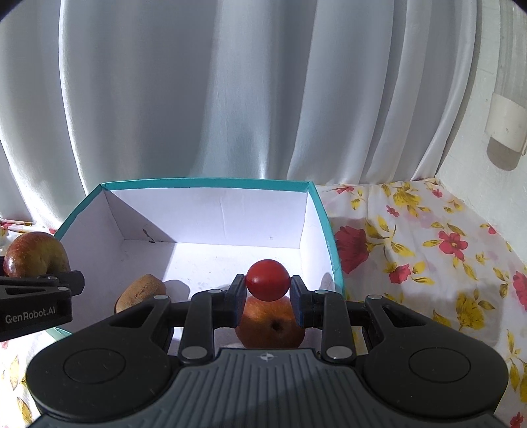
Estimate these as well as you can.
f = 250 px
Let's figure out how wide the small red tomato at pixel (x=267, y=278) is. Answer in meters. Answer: 0.024
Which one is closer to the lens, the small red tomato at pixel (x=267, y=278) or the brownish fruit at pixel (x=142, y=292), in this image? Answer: small red tomato
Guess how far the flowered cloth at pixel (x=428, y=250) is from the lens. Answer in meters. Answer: 0.330
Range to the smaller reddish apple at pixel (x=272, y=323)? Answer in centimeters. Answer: 20.6
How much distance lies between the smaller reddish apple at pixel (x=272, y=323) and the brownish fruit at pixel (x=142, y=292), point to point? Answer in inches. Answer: 5.7
